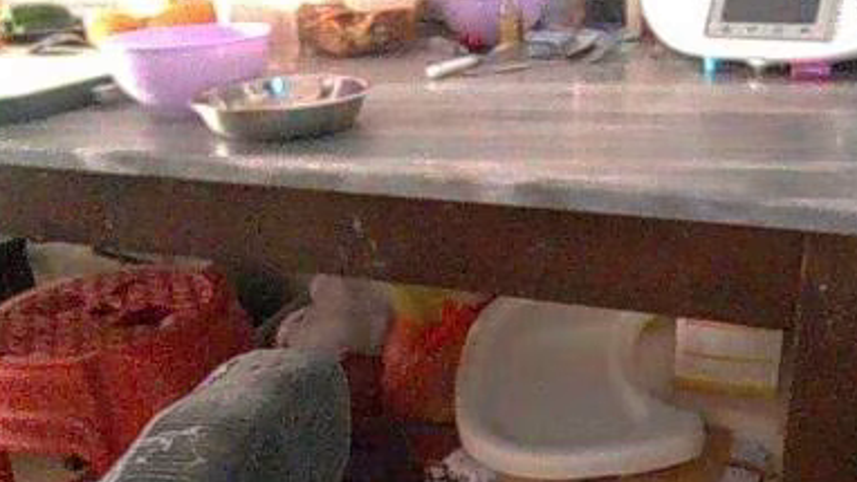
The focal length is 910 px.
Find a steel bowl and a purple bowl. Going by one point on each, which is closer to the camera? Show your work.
Steel bowl: pixel (259, 119), depth ≈ 64.2 cm
Purple bowl: pixel (162, 66), depth ≈ 70.6 cm
Comparison: 64.2 < 70.6
Closer: steel bowl
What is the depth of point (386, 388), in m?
1.153
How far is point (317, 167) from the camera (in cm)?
59.6
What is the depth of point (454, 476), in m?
0.994
